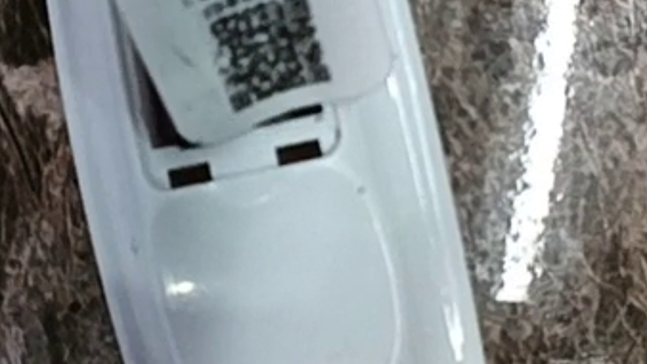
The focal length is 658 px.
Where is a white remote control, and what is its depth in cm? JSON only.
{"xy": [293, 300], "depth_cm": 7.6}
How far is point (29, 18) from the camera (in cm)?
10.0
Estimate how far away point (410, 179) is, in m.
0.079
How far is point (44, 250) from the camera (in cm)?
9.8
